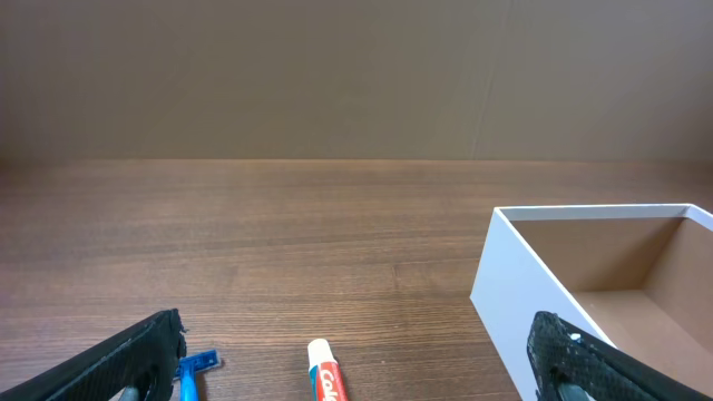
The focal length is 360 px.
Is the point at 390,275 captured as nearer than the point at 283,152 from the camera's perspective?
Yes

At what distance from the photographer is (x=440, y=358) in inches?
11.38

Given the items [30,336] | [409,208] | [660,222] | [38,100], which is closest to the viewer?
[30,336]

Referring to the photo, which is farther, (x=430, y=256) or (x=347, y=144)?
(x=347, y=144)

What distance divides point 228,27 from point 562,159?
0.598 metres

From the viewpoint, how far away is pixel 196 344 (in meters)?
0.290

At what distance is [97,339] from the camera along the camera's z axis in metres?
0.290

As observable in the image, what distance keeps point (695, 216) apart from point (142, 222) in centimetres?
56.6

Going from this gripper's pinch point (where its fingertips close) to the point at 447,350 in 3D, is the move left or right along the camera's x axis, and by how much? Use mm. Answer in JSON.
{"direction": "right", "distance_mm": 74}

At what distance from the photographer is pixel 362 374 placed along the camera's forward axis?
27.3 cm

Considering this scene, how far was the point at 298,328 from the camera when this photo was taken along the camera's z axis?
30.8cm

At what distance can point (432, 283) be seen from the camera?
364 millimetres

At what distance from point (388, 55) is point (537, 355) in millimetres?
516

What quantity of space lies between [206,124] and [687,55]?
77.6 cm

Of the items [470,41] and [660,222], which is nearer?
[660,222]

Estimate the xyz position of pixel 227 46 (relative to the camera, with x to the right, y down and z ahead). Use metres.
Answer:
(-0.186, -0.222, 0.513)

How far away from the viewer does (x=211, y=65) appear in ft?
1.720

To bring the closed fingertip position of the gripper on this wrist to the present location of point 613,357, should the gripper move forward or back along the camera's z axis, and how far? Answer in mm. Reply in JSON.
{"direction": "back", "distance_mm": 27}

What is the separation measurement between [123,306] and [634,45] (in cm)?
76.4

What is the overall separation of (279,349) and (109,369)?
23.8cm

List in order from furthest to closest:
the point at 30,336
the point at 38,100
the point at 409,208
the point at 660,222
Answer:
the point at 38,100, the point at 409,208, the point at 660,222, the point at 30,336

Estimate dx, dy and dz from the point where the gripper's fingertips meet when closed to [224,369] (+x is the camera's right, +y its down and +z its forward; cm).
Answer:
(-10.0, 9.3, 17.7)

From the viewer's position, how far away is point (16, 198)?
47.0cm

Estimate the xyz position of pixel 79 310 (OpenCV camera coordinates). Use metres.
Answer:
(-0.244, 0.095, 0.314)

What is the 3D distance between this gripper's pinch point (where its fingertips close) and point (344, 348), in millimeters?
216

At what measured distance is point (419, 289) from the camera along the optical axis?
35.7 centimetres

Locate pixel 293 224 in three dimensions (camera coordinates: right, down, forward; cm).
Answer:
(-7.9, 2.8, 44.5)
